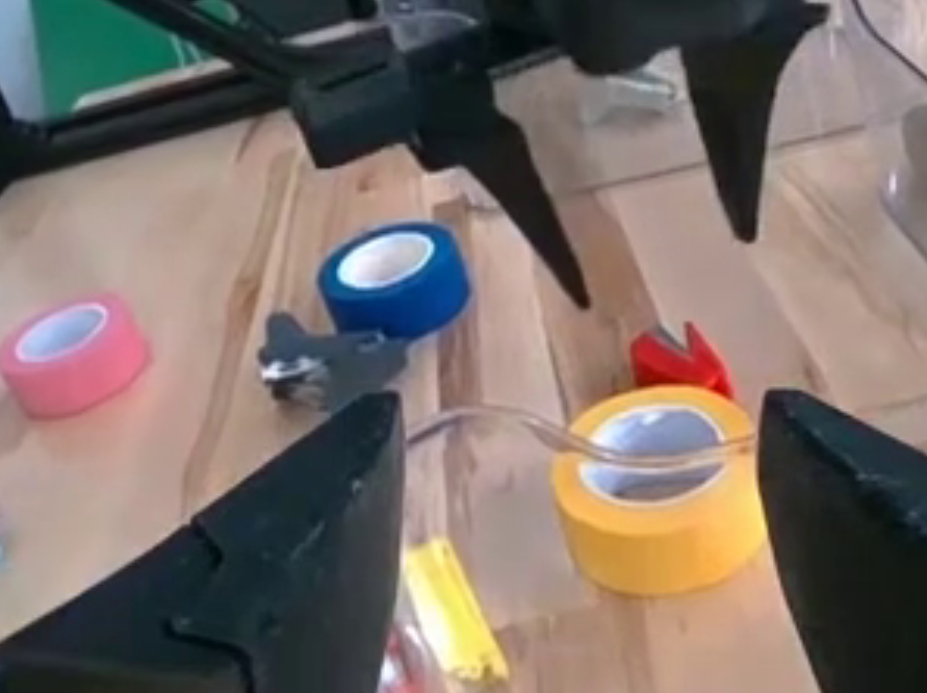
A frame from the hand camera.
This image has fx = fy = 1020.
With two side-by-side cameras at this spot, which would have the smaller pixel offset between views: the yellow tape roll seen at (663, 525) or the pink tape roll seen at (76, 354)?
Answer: the pink tape roll
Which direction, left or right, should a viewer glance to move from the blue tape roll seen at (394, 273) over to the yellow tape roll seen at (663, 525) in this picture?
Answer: right
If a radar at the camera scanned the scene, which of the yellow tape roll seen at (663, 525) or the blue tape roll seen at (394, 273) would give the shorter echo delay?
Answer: the yellow tape roll
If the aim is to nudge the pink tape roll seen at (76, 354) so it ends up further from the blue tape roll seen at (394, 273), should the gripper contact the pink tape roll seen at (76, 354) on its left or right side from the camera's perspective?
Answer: right
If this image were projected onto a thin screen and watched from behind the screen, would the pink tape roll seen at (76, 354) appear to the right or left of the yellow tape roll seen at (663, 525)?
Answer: right
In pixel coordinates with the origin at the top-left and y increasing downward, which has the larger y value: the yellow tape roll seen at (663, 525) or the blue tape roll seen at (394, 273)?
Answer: the yellow tape roll
